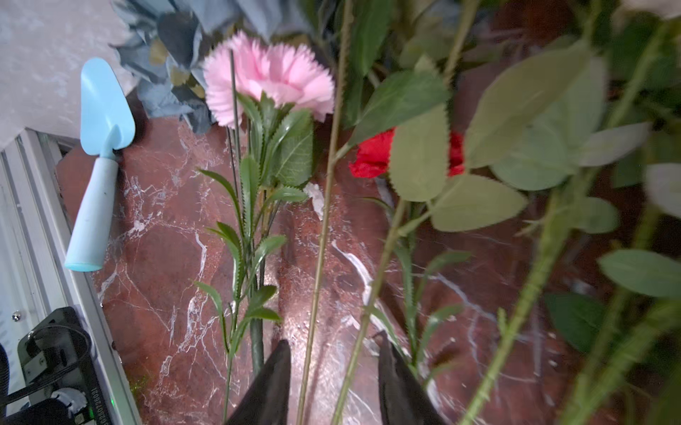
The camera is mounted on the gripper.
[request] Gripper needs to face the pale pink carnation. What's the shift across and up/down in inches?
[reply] Adjust 1.3 inches left and 3.5 inches up.
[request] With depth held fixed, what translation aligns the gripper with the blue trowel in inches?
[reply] 9.3 inches left and 1.5 inches up.
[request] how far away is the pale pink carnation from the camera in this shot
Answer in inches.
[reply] Around 4.7 inches.
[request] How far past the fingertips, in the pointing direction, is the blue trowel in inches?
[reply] Approx. 7.2 inches.
